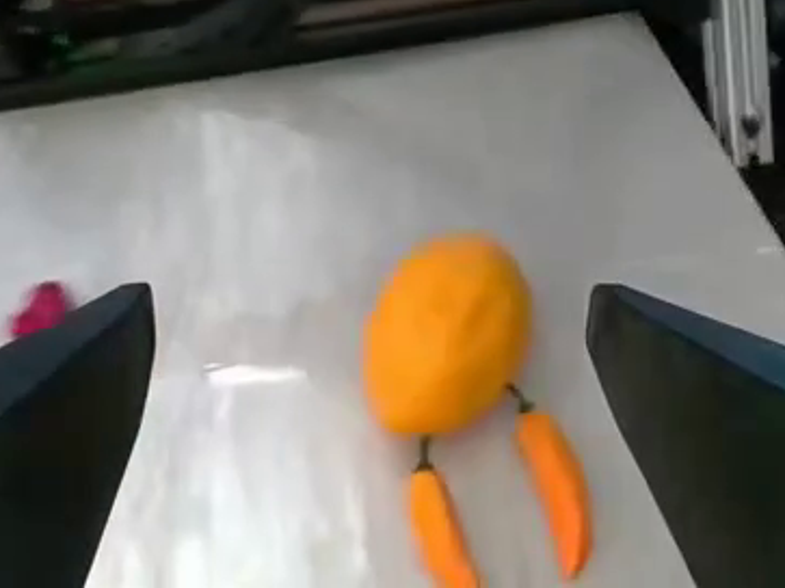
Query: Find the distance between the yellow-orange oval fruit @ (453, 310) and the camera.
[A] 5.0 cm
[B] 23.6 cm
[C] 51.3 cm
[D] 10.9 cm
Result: [B]
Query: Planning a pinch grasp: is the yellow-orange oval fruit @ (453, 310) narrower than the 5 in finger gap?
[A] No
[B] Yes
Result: [B]
